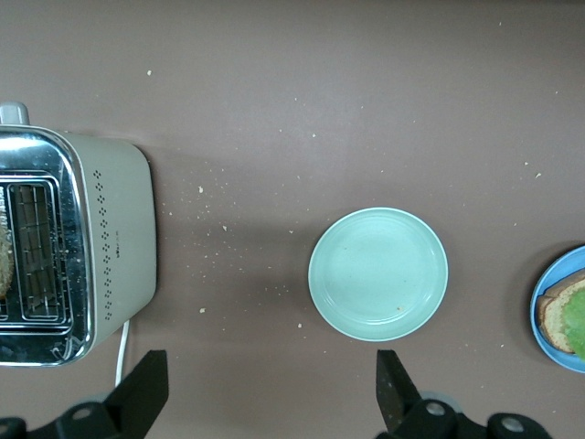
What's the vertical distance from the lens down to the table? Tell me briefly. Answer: The lens's height over the table is 51.1 centimetres.
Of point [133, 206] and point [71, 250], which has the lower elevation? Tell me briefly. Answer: Of point [133, 206] and point [71, 250], point [133, 206] is lower.
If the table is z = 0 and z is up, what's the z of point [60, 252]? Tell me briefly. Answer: Point [60, 252] is 18.1 centimetres above the table.
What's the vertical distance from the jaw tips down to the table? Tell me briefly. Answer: The fingertips are 35.9 centimetres off the table.
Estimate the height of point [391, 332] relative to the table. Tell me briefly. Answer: Relative to the table, the height of point [391, 332] is 1.5 centimetres.
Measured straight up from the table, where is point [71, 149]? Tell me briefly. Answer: Measured up from the table, point [71, 149] is at 17.0 centimetres.
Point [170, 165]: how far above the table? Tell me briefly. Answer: Relative to the table, the height of point [170, 165] is 0.0 centimetres.
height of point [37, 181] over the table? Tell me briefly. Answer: Measured up from the table, point [37, 181] is at 18.1 centimetres.
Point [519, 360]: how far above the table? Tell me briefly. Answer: Measured up from the table, point [519, 360] is at 0.0 centimetres.
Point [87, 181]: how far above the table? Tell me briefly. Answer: Relative to the table, the height of point [87, 181] is 16.2 centimetres.
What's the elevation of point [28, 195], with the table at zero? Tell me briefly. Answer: Relative to the table, the height of point [28, 195] is 17.5 centimetres.
